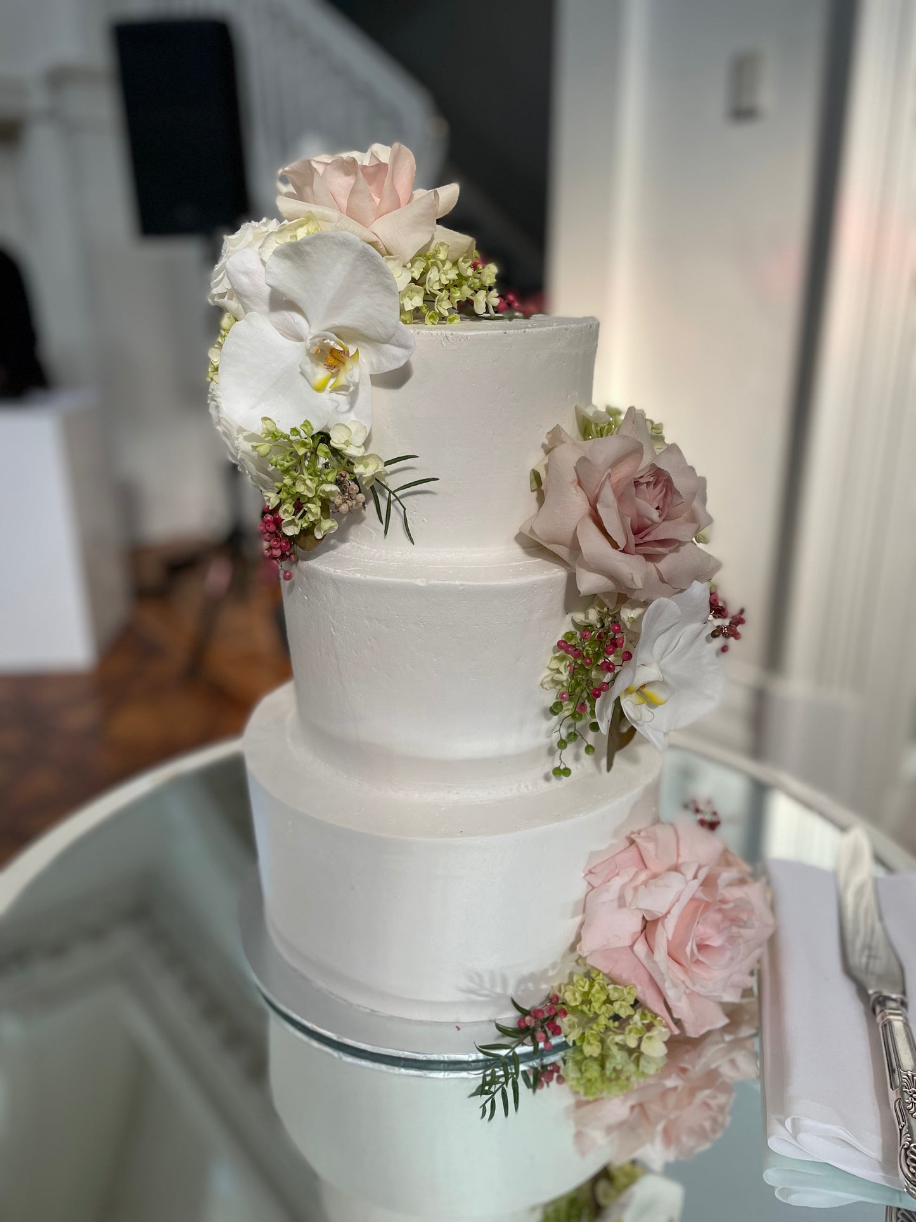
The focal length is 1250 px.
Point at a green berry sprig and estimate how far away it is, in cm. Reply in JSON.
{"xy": [584, 676], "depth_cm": 69.5}
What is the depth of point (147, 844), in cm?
93.6
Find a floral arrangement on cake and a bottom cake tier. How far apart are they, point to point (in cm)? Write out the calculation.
Floral arrangement on cake: at (333, 335), depth ~ 64.0 cm
Bottom cake tier: at (432, 875), depth ~ 69.1 cm
Offset across the image ~ 29.1 cm
Depth offset = 69.1 - 64.0 = 5.1 cm
Total distance = sqrt(offset across the image**2 + depth offset**2) = sqrt(29.1**2 + 5.1**2) = 29.5 cm
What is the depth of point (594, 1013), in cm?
70.5
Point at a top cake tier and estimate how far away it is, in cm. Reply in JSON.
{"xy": [477, 424], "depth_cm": 67.3}
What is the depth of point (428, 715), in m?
0.698
